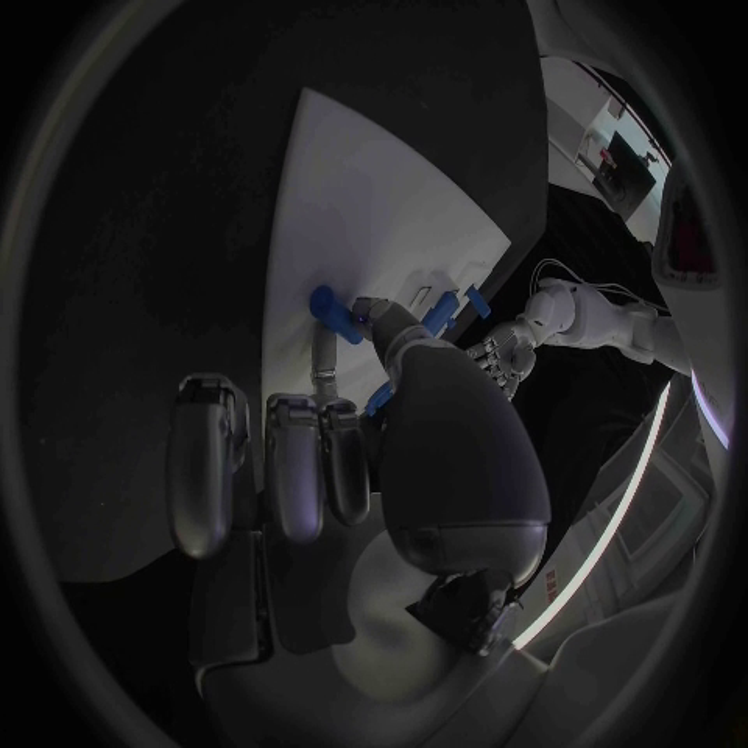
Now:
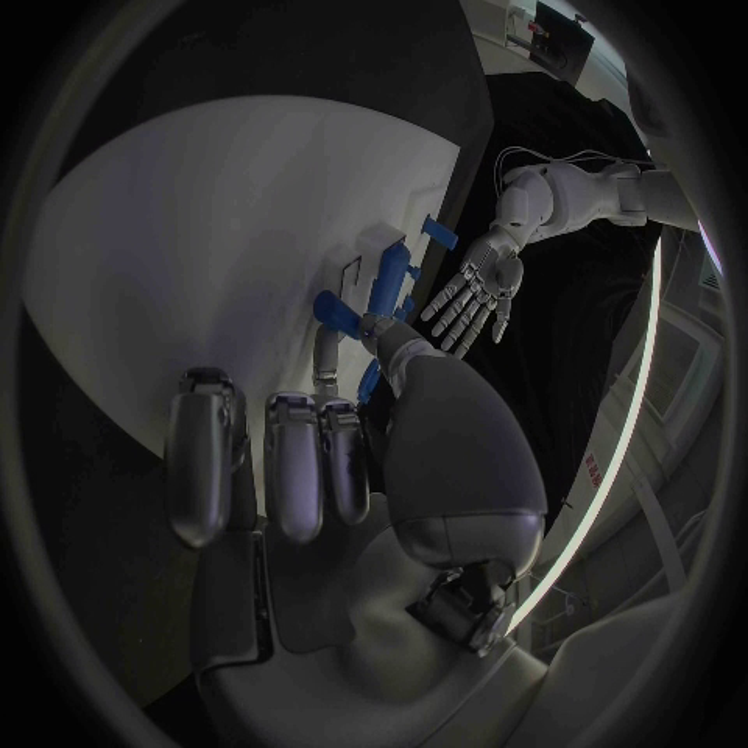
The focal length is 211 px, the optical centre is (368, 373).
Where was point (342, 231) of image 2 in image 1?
[424, 263]
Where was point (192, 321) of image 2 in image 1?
[339, 254]
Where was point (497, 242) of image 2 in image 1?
[520, 332]
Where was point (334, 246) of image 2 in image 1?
[416, 270]
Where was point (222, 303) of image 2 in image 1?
[356, 258]
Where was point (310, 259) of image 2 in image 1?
[403, 269]
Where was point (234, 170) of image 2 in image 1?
[403, 191]
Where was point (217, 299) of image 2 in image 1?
[356, 254]
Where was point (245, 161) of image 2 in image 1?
[409, 190]
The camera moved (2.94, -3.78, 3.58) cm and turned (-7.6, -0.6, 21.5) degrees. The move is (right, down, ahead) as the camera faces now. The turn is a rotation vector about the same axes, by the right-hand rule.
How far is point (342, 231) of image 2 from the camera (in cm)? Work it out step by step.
Match in image 1: (424, 263)
Lens distortion: too large to triangulate
Estimated depth ≈ 11.2 cm
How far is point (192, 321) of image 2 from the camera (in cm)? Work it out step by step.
Match in image 1: (339, 254)
Lens distortion: too large to triangulate
Estimated depth ≈ 5.8 cm
